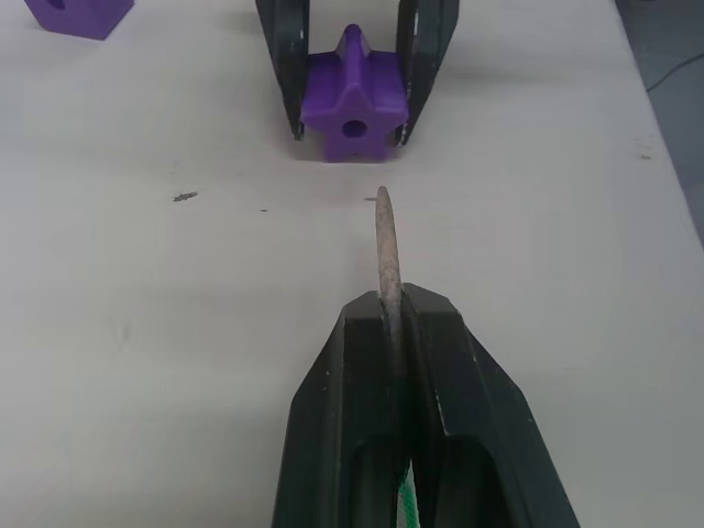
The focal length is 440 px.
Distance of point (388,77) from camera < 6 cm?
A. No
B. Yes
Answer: A.
